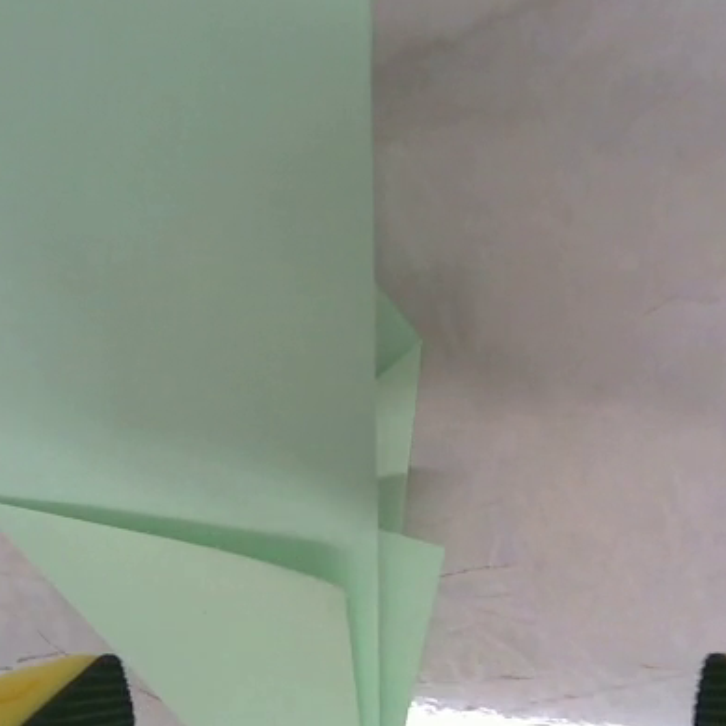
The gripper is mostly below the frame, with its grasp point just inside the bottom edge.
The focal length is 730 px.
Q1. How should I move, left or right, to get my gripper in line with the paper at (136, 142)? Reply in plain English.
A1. Measured against the claw, the paper at (136, 142) lies left.

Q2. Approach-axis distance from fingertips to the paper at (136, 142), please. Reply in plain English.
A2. Looking down the gripper's axis, the fingertips are behind the paper at (136, 142) by 8 cm.

